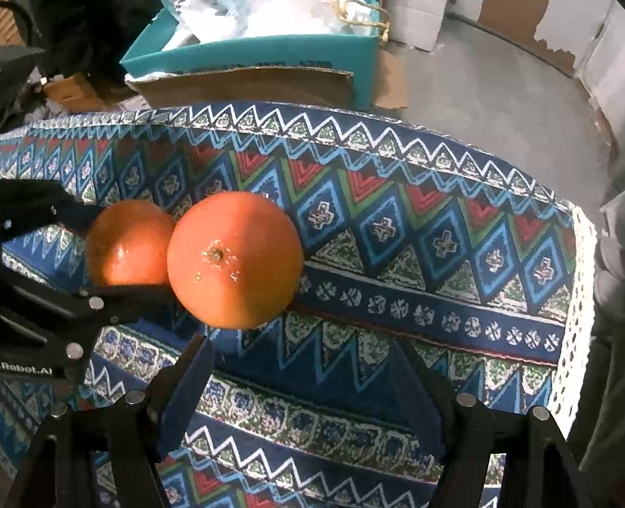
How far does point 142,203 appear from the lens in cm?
13.7

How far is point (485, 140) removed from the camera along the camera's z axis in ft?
2.03

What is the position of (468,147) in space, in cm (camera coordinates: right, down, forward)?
(10.3, -7.2, 16.0)

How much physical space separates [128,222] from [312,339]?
0.12 m

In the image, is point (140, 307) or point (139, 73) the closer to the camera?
point (140, 307)

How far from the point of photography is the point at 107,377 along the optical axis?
5.97 inches

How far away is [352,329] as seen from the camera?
15.2 centimetres

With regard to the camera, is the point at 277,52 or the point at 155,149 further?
the point at 277,52

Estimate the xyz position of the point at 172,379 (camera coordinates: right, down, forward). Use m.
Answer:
(-0.045, 0.040, 0.078)

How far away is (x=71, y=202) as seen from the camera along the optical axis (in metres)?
0.13

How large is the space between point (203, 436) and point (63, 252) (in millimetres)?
194

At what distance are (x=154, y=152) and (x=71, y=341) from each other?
15.0 centimetres

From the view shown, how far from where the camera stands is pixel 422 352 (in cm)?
14.2

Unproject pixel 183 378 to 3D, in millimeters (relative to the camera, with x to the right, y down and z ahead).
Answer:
(-42, 40, 80)

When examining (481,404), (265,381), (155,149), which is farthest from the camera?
(155,149)

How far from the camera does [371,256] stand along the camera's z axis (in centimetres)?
15.9

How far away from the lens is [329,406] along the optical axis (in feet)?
0.46

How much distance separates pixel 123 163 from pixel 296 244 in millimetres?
161

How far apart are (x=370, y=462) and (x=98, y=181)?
0.927 ft

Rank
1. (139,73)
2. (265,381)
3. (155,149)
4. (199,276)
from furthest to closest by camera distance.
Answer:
(139,73) > (155,149) > (265,381) > (199,276)

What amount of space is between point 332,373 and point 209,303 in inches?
3.03

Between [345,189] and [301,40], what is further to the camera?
[301,40]

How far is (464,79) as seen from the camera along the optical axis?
69.9 centimetres
